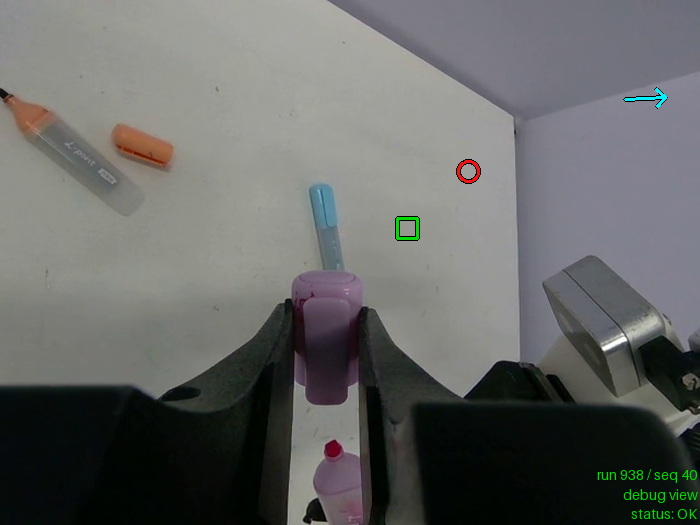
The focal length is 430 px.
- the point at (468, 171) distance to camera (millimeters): 678
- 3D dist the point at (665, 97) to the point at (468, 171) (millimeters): 347
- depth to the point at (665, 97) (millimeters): 688
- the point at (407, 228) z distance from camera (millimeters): 563
